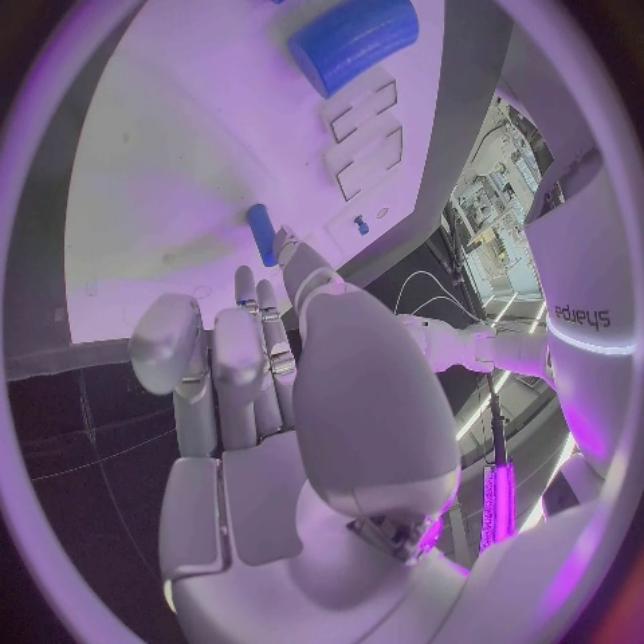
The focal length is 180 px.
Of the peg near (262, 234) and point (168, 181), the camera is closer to point (168, 181).
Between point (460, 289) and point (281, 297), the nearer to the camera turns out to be point (281, 297).
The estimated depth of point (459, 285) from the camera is 621mm.
